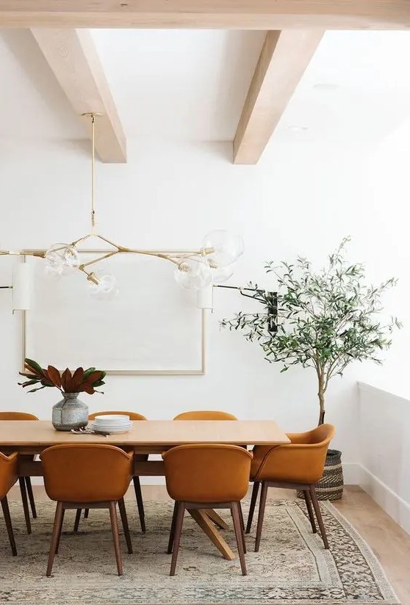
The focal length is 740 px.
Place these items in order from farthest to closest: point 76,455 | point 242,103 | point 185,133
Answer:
point 185,133
point 242,103
point 76,455

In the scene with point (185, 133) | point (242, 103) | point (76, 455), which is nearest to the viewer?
point (76, 455)

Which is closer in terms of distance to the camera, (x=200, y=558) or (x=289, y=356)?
(x=200, y=558)

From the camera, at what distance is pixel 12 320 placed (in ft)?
20.6

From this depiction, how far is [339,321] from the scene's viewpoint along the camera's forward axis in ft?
19.0

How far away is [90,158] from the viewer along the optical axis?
20.7 ft

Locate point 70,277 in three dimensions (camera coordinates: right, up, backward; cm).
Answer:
(-113, 21, -627)

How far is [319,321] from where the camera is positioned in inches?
225

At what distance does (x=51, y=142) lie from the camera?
6.30 metres

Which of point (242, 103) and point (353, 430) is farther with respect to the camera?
point (353, 430)

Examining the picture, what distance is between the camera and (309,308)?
6.20 meters

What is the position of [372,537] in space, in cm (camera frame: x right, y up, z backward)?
(106, -149, -471)

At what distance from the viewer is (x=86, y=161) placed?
631cm

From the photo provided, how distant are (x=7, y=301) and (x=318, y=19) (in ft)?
13.4

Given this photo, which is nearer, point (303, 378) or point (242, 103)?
point (242, 103)

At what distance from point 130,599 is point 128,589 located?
0.12m

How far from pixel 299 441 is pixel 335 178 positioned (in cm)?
251

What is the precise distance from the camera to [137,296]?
6.27 m

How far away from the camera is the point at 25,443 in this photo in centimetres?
416

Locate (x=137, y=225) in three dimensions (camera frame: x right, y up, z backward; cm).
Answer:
(-58, 66, -632)

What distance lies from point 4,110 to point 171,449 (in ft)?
9.33

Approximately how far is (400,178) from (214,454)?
3433 millimetres

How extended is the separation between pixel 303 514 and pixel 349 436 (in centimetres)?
130
